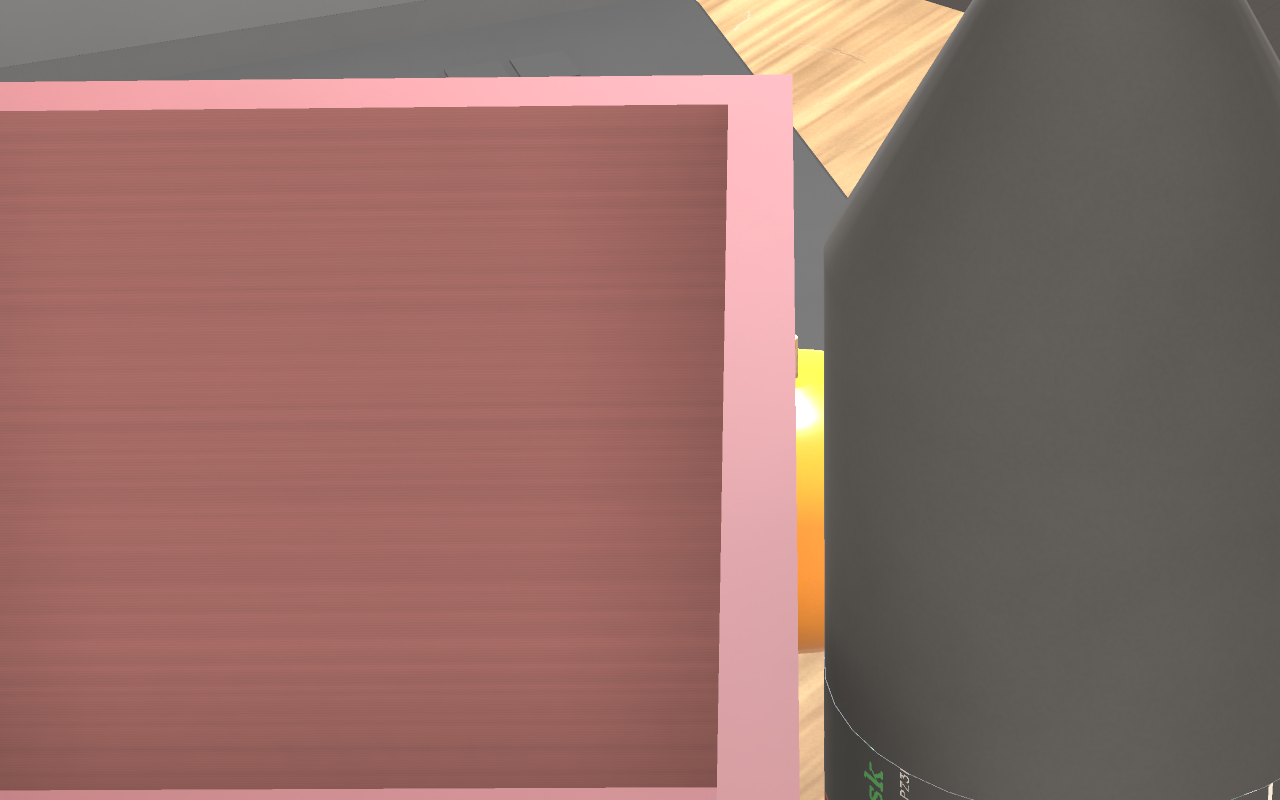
<question>Report the depth value at point (137, 799). Roughly is fine. Don't use digits.</question>
<answer>Nine hundred seventy-nine millimetres.</answer>
<question>Can you see whether point (10, 69) or point (20, 445) is farther from the camera?</question>
<answer>Point (10, 69).</answer>
<question>At what distance from the camera does point (191, 73) appear? Roughly is fine. Don't use digits.</question>
<answer>One thousand two hundred fifty-nine millimetres.</answer>
<question>Is it more than 2000 millimetres from the camera to point (126, 411)? Return a boolean.</question>
<answer>False</answer>
<question>Looking at this photo, what's the depth of point (239, 677)? Roughly is fine. Don't use digits.</question>
<answer>Nine hundred sixty-six millimetres.</answer>
<question>For this image, determine the depth of point (135, 112). Roughly is fine. Don't use digits.</question>
<answer>Eight hundred ninety-six millimetres.</answer>
<question>Point (135, 112) is how far from point (10, 69)? Roughly is fine. Don't use digits.</question>
<answer>Three hundred sixty millimetres.</answer>
<question>How far from point (126, 411) is point (191, 73)? Roughly is fine. Don't use digits.</question>
<answer>Three hundred forty-one millimetres.</answer>
